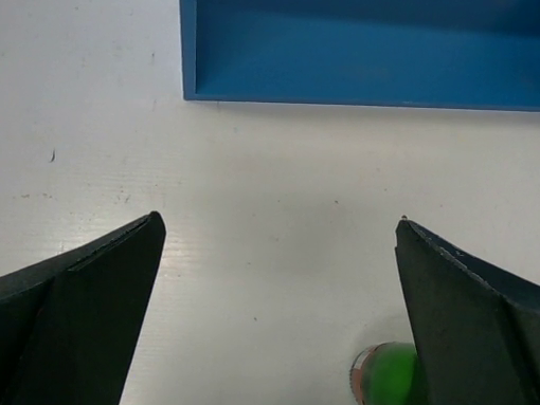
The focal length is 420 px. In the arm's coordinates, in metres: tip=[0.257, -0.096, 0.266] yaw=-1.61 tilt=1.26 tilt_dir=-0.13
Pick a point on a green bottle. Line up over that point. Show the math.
Green bottle: at (389, 386)
Where the gripper would land: (219, 293)
Gap right in the image: about 0.125 m
Gap up in the image: about -0.071 m
Image right, in the arm's axes = (cos(yaw), sin(yaw)) = (cos(-1.61), sin(-1.61)) = (-0.039, -0.999)
Image up, in the arm's axes = (-sin(yaw), cos(yaw)) = (0.999, -0.039)
Move = gap right * image right + gap up * image up = 0.125 * (-0.039, -0.999) + (-0.071) * (0.999, -0.039) = (-0.076, -0.122) m
New position = tip + move = (0.257, -0.096) + (-0.076, -0.122) = (0.181, -0.218) m
Distance to move = sqrt((-0.076)^2 + (-0.122)^2) = 0.144 m
Lined up before moving (within 0.02 m)? 0.144 >= 0.02, so no
